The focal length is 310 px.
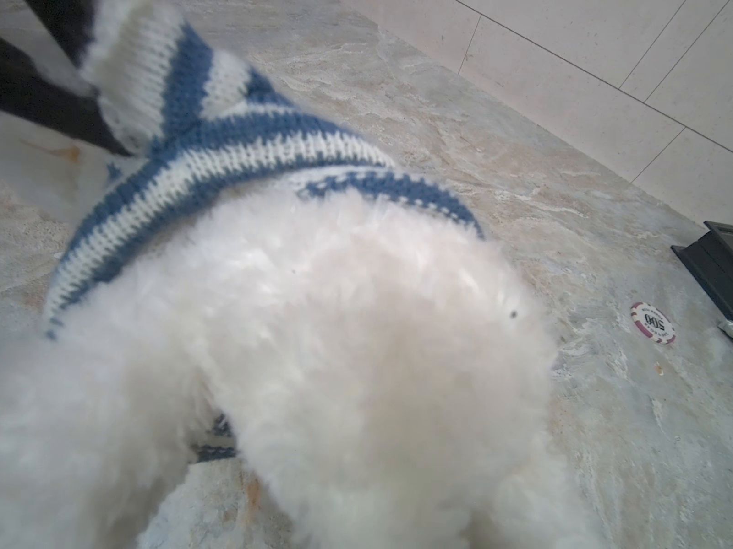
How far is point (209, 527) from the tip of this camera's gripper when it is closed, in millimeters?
99

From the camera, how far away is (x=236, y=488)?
0.145 meters

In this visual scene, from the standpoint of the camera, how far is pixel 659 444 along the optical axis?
0.207 meters

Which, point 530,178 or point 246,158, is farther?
point 530,178

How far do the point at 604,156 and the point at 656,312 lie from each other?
30.4 cm

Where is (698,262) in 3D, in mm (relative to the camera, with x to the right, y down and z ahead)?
(373, -12, 341)

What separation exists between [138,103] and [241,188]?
26 mm

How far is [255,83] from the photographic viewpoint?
0.076 meters

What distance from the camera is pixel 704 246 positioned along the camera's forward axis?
1.106ft

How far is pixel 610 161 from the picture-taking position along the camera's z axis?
48.4 cm

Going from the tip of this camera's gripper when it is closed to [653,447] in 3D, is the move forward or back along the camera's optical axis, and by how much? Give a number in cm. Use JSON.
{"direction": "forward", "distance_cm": 11.4}

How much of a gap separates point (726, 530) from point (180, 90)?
1.140 feet

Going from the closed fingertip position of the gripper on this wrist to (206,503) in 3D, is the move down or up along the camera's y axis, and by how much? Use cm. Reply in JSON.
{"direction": "down", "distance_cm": 4.4}

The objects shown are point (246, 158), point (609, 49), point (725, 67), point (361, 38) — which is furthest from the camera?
point (361, 38)

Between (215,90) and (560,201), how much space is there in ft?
1.327

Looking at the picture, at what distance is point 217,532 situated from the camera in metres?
0.134

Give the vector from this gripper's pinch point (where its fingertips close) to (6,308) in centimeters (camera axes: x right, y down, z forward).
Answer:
(-20.0, -4.0, 8.3)

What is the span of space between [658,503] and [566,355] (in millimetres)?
96

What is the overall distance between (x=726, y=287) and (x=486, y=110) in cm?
35.2

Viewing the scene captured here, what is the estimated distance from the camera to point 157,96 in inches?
2.72

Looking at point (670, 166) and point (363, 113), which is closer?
point (363, 113)

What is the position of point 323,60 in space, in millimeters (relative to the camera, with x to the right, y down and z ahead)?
(-59, -279, 454)

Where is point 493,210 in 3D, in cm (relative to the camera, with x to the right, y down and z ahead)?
(13.5, -6.2, 33.0)

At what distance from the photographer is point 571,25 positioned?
1.492 feet

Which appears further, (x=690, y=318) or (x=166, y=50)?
(x=690, y=318)

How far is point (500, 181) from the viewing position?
0.369 meters

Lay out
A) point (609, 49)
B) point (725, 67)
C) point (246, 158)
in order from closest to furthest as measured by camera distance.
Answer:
point (246, 158)
point (725, 67)
point (609, 49)
